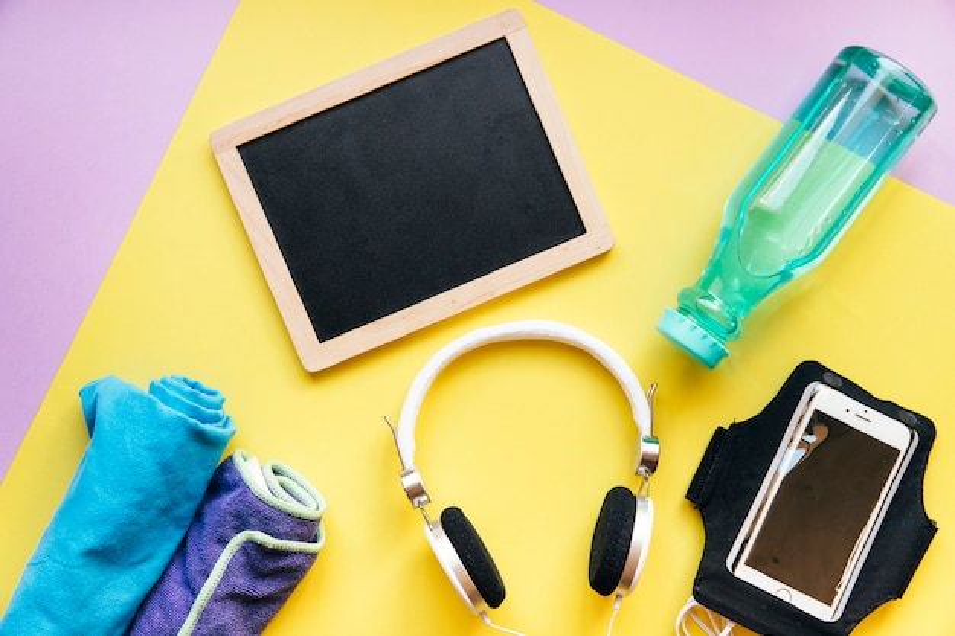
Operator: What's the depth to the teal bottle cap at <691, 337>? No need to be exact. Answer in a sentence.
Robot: The distance from the camera to the teal bottle cap at <691, 337> is 79 centimeters.
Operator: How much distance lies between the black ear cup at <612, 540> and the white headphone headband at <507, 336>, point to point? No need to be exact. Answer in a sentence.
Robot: The Euclidean distance from the black ear cup at <612, 540> to the white headphone headband at <507, 336> measures 15 centimeters.
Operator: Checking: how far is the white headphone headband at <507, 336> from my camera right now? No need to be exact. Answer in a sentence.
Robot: From where the picture was taken, the white headphone headband at <507, 336> is about 81 centimeters away.
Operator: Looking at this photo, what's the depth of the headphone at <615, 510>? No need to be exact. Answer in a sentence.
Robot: The headphone at <615, 510> lies at roughly 76 centimeters from the camera.
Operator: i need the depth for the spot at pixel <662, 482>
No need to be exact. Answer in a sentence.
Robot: The camera sees the spot at pixel <662, 482> at a depth of 83 centimeters.
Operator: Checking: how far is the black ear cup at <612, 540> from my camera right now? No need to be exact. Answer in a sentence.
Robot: The camera's distance to the black ear cup at <612, 540> comes out to 76 centimeters.
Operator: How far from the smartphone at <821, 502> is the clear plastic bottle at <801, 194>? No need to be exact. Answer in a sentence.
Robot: The distance separating the clear plastic bottle at <801, 194> and the smartphone at <821, 502> is roughly 20 centimeters.
